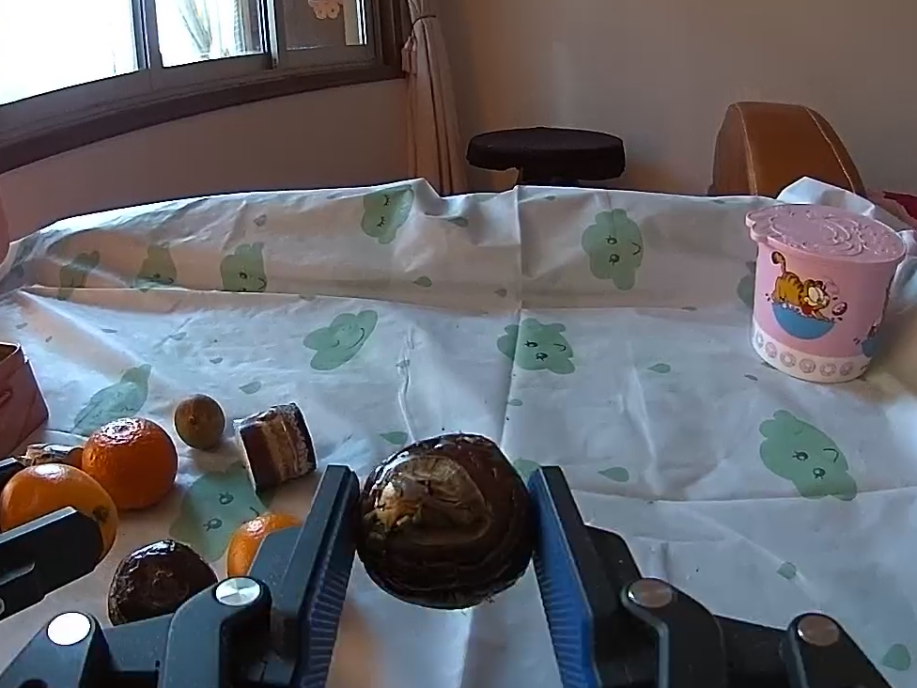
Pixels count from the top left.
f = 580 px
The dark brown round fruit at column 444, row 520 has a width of 35 millimetres.
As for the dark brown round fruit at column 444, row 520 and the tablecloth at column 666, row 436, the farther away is the tablecloth.
